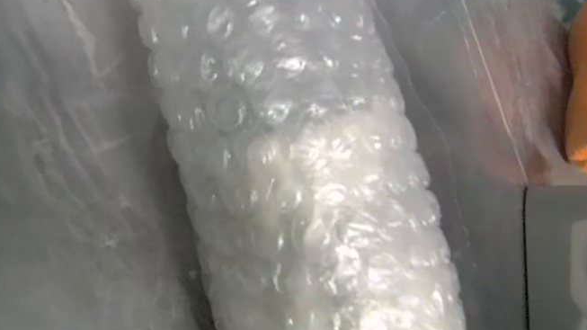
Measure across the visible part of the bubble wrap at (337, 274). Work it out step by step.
True size ~ 6.2 cm
Endpoints: (213, 307), (446, 247)
Size in the image = sqrt((446 - 213)**2 + (307 - 247)**2) = 241 px
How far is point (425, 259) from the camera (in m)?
0.152
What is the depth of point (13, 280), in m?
0.136
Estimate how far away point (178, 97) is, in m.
0.151
